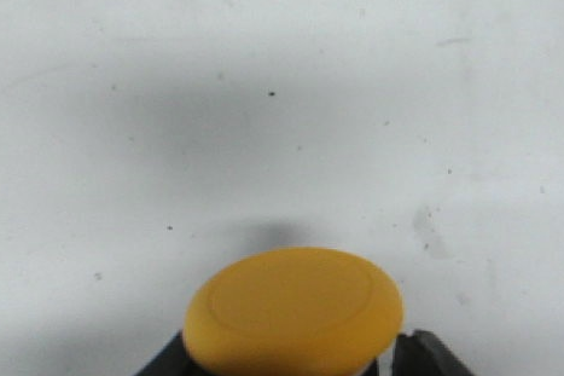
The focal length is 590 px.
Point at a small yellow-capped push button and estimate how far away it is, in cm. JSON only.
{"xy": [291, 320], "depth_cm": 9.9}
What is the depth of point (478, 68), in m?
0.173
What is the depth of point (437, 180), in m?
0.175
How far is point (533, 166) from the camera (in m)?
0.180
